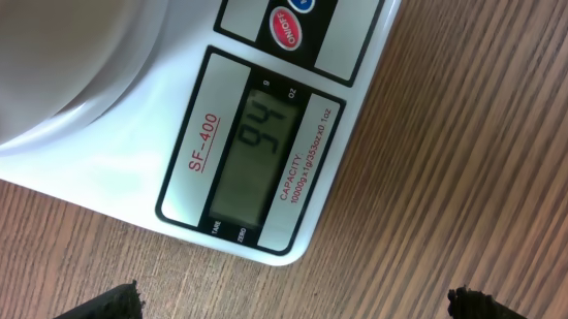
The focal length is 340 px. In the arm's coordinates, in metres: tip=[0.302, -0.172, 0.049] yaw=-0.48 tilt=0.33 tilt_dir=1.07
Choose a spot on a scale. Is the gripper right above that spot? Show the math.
Scale: at (98, 145)
Going straight down, the gripper lands at: (302, 254)
Offset right in the image ≈ -0.075 m
Offset up in the image ≈ 0.044 m
Image right, in the arm's axes = (cos(yaw), sin(yaw)) = (cos(-0.48), sin(-0.48)) = (0.887, -0.462)
Image up, in the arm's axes = (-sin(yaw), cos(yaw)) = (0.462, 0.887)
Move = offset right × image right + offset up × image up = -0.075 × (0.887, -0.462) + 0.044 × (0.462, 0.887) = (-0.046, 0.074) m
Goal = tip + move = (0.302, -0.172) + (-0.046, 0.074) = (0.256, -0.098) m
Length of the move = √((-0.046)² + 0.074²) = 0.087 m
Lined up (within 0.02 m)? 0.087 ≥ 0.02, so no
